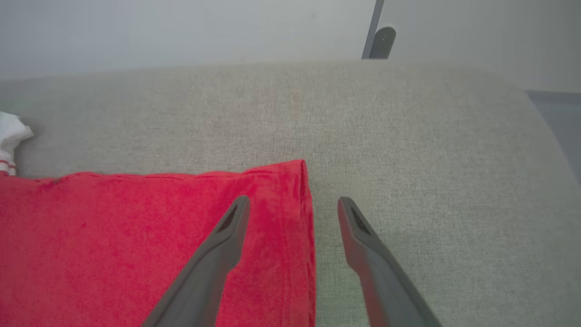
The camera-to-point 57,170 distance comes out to 8 in.
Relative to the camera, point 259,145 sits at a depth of 8 in.
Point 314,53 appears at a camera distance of 17 in.
